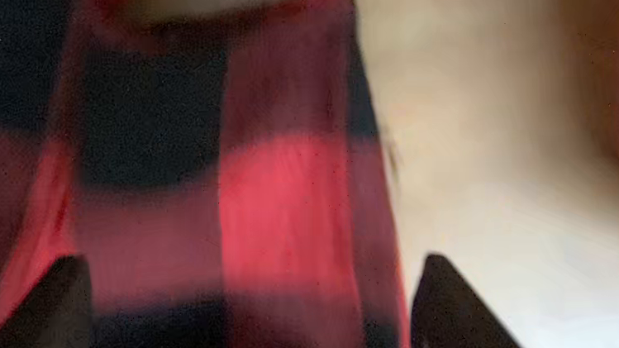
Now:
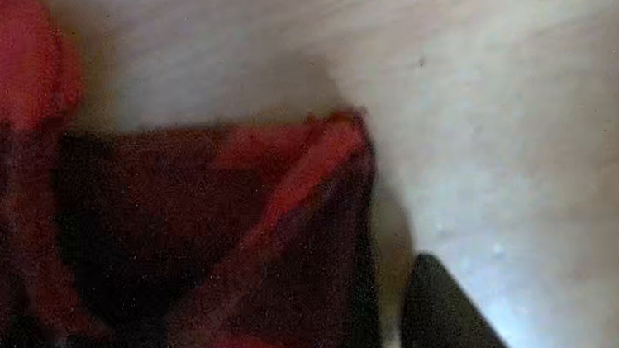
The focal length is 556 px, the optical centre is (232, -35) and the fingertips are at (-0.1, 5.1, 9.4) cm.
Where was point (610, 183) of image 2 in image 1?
[516, 3]
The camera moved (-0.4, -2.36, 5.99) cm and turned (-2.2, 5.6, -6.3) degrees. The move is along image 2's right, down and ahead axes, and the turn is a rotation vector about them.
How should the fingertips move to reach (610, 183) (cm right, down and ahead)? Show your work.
Match in image 1: (516, 3)
Lens distortion: small
Without the rotation = (516, 3) rotated by (2.2, -5.6, 6.3) degrees = (446, 7)
Parallax in y = 7 - 183 = -176 px
Pixels from centre = 7 - (-35) = 42 px
Depth = (focal length * move down - pixels from centre * move ahead) / parallax = (556 * (-2.36) - 42 * 5.99) / (-176) = (-1312.16 - 251.58) / (-176) = -1563.74 / (-176) = 8.9 cm
Right of the camera: about 6.0 cm
Down from the camera: about 3.2 cm
From the fingertips = (right, down, depth) - fingertips = (6.0, 3.2, 8.9) - (-0.1, 5.1, 9.4) = (6.1, -1.9, -0.5) cm
Would the fingertips close on that exact spot? no
